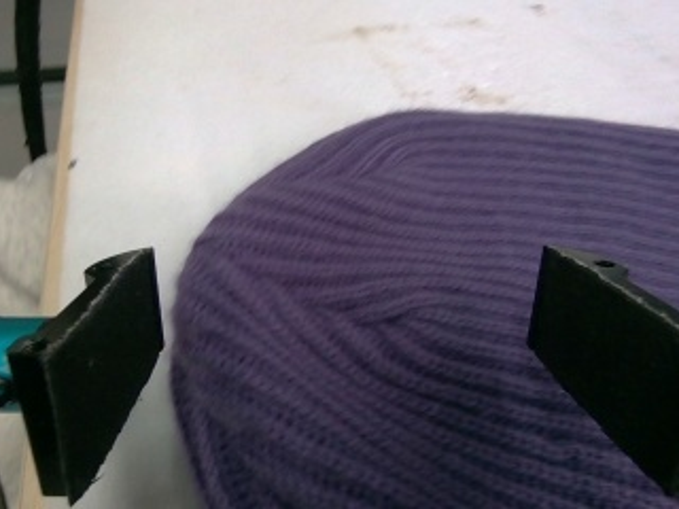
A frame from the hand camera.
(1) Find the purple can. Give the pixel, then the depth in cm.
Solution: I can't find the purple can in this picture.
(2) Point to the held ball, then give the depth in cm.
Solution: The camera can't see the held ball from here.
(3) Where in the image can you see the purple ribbed knit beanie?
Solution: (442, 319)
(4) Which object has the greater depth, pixel (196, 259) or pixel (535, 461)? Answer in a sentence.
Solution: That's pixel (196, 259).
